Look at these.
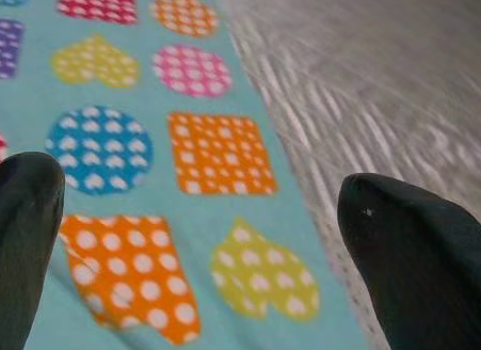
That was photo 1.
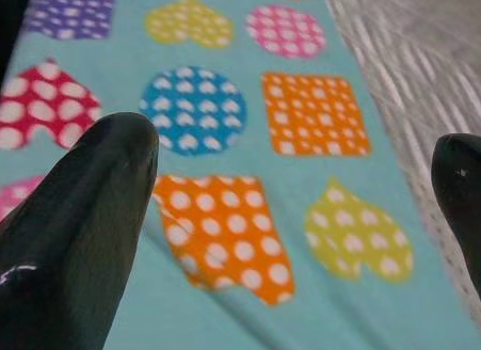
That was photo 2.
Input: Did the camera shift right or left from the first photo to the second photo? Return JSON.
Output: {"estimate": "left"}
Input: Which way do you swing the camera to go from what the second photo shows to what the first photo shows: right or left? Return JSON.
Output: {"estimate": "right"}
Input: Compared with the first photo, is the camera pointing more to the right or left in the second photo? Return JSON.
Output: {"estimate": "left"}
